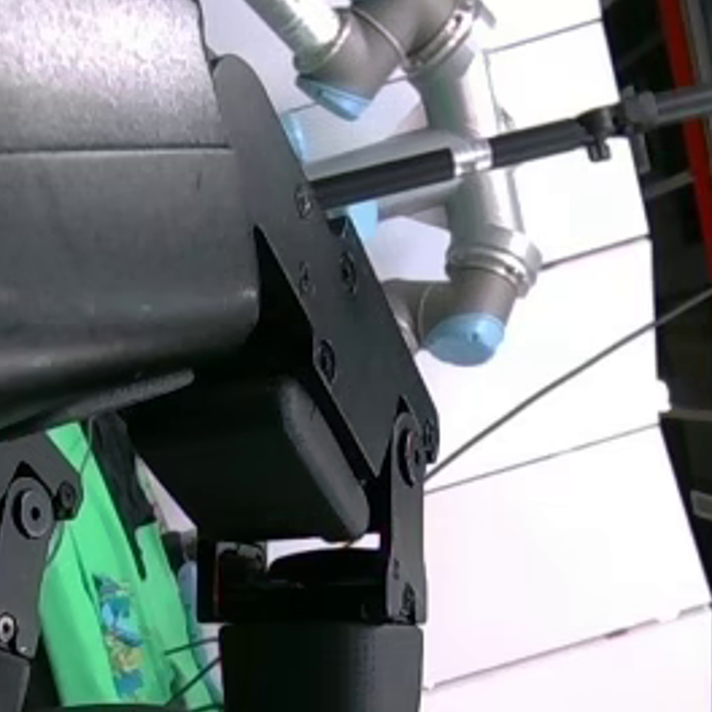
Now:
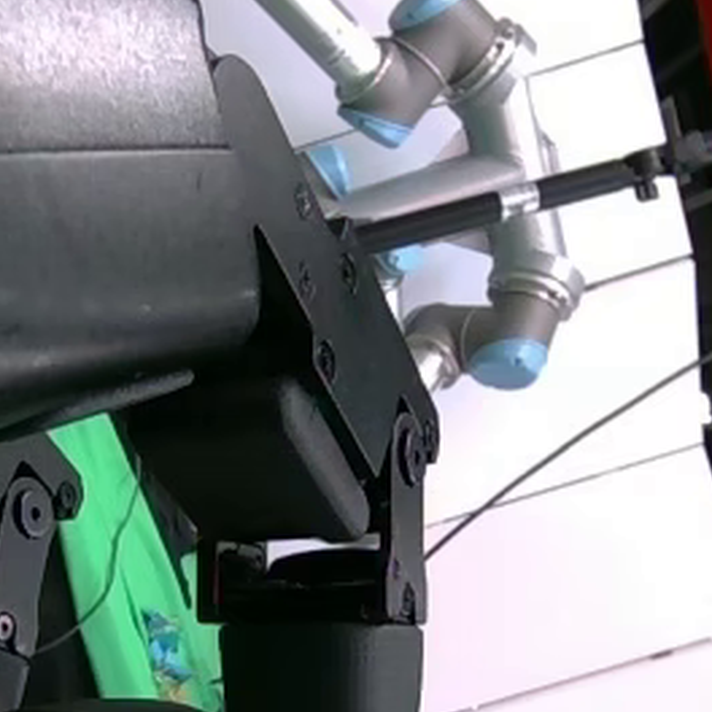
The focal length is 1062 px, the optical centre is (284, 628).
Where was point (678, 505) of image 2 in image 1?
[634, 485]
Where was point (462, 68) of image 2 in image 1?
[421, 40]
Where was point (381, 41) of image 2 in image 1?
[340, 11]
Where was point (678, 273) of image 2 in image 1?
[635, 254]
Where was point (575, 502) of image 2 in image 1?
[533, 482]
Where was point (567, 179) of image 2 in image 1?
[520, 137]
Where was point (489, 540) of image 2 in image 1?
[445, 519]
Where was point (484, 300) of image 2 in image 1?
[442, 275]
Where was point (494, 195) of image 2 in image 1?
[447, 152]
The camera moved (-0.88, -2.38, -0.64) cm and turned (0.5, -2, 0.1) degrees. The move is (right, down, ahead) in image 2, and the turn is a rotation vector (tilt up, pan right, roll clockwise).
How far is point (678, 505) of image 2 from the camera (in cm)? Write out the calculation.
Same point in image 1: (634, 485)
Lens distortion: small
With the camera's turn undone = (634, 485) rotated by (-0.5, 2, -0.1) degrees = (675, 492)
Shift in y = 492 - 505 = -13 px
Pixels from centre = 492 - 628 = -136 px
Depth = (focal length * move down - pixels from centre * move ahead) / shift = (1062 * (-2.38) - (-136) * (-0.64)) / (-13) = (-2527.56 - 87.04) / (-13) = -2614.6 / (-13) = 201.1 cm
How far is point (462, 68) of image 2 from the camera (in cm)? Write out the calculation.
Same point in image 1: (421, 40)
Lens distortion: too large to triangulate
Depth ~ 151.5 cm
